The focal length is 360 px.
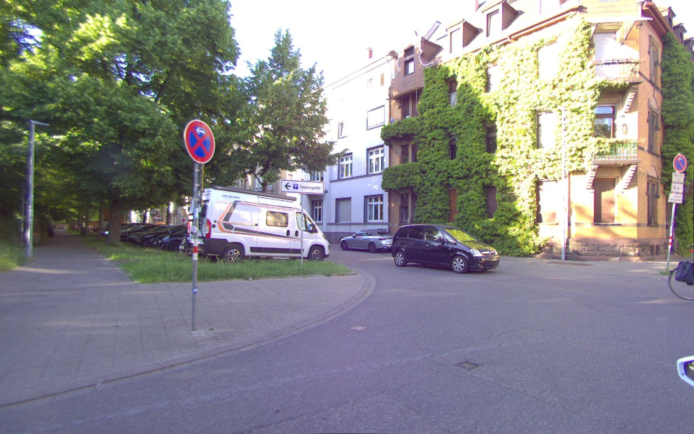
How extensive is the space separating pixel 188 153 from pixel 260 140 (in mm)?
11647

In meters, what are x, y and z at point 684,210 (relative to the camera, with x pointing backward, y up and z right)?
(-21.02, 0.50, 19.80)

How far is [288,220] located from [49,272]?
707 cm

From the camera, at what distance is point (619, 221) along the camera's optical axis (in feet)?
54.6

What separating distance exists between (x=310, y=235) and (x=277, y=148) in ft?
18.9

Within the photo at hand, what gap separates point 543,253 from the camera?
58.0ft

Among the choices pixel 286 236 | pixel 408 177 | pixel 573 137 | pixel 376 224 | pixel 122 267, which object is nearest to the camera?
pixel 122 267

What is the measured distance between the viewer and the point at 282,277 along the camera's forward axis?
958 cm

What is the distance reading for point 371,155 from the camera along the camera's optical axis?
28630 millimetres

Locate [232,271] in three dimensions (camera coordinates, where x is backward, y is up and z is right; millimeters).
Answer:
(-9522, -1333, -3119)

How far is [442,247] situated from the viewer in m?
12.2

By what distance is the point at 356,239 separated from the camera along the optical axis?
77.5 feet

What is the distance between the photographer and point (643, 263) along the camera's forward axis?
48.1ft

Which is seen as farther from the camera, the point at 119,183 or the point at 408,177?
the point at 408,177

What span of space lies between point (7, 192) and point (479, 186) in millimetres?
29997

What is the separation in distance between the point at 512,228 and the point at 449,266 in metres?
8.74

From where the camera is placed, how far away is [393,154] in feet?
85.0

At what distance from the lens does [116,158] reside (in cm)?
1484

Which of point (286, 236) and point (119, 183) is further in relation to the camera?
point (119, 183)

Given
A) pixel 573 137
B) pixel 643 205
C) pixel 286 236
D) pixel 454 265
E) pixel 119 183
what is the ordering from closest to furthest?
1. pixel 454 265
2. pixel 286 236
3. pixel 119 183
4. pixel 573 137
5. pixel 643 205

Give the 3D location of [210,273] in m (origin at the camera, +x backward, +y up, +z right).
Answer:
(-9.17, -1.35, -3.59)

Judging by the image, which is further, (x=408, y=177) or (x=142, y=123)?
(x=408, y=177)

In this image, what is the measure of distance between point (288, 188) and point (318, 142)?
6.92 metres
